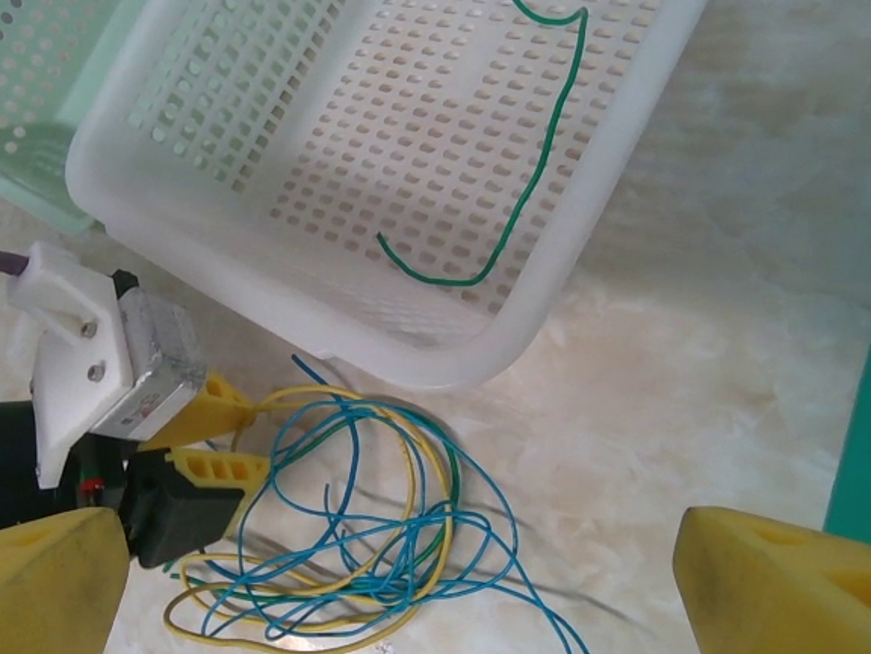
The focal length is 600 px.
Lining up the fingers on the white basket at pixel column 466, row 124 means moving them 37 mm to the right and 24 mm up.
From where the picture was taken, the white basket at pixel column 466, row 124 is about 321 mm away.
